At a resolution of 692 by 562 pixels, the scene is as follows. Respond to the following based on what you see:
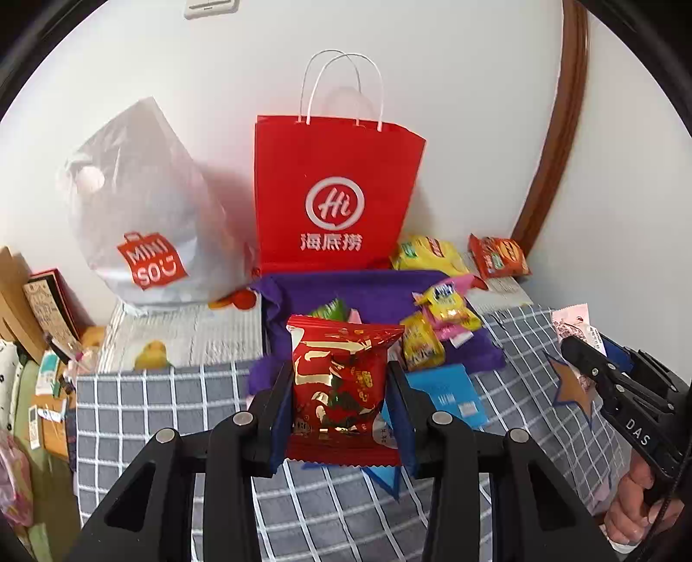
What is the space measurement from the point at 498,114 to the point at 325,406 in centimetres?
63.8

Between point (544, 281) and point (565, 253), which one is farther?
point (544, 281)

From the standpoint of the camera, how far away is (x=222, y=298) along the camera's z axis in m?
0.406

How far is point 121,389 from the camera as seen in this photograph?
0.798 ft

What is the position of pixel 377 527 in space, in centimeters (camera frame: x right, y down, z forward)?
(3.8, 23.6, 20.0)

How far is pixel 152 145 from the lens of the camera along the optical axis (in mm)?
192

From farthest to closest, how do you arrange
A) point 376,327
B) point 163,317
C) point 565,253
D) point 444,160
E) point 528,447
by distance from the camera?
point 565,253, point 444,160, point 163,317, point 376,327, point 528,447

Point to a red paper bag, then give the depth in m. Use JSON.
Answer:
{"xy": [333, 195], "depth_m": 0.347}

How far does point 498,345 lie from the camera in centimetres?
39.9

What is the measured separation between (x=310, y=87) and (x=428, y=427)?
0.459m

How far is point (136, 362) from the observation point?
29.0 cm

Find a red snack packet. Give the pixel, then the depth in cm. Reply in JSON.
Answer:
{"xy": [342, 381], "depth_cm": 9.7}

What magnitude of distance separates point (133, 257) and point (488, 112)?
69.6 centimetres

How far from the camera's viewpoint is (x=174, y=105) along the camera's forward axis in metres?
0.273

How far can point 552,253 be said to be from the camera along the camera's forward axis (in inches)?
21.44

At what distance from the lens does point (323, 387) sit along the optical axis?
0.317 feet

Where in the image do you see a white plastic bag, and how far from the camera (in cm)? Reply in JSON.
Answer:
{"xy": [143, 208], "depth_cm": 22.8}

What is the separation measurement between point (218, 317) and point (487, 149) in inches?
24.84

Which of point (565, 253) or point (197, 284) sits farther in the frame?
point (565, 253)

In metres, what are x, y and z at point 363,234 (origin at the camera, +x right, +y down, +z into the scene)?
(0.035, -0.103, 0.402)
